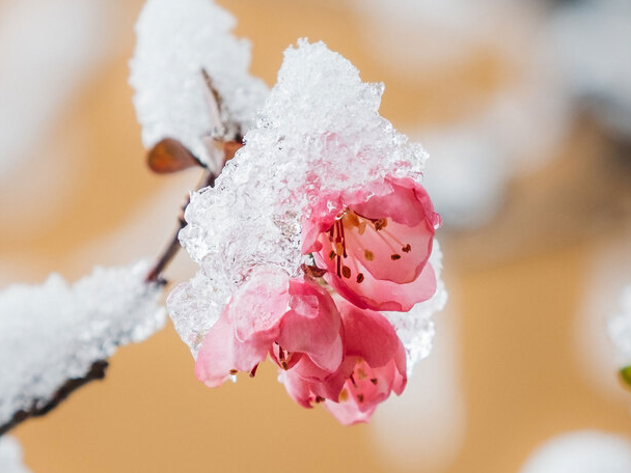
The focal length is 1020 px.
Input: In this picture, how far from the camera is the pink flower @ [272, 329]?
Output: The estimated depth of the pink flower @ [272, 329] from the camera is 18 centimetres.
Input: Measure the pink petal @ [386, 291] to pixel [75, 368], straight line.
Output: The segment joining the pink petal @ [386, 291] and pixel [75, 368] has a length of 8 centimetres.
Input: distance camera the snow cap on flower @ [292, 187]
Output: Judging by eye, the snow cap on flower @ [292, 187] is 18 centimetres from the camera.
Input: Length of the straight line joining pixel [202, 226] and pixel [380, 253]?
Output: The estimated distance from pixel [380, 253] to pixel [202, 226] is 3 centimetres.
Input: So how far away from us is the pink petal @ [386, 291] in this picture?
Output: The pink petal @ [386, 291] has a depth from the camera of 19 centimetres.
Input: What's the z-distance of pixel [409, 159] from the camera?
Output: In this image, the depth of pixel [409, 159] is roughly 19 centimetres.
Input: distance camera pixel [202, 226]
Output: The z-distance from the camera to pixel [202, 226] is 18 centimetres.
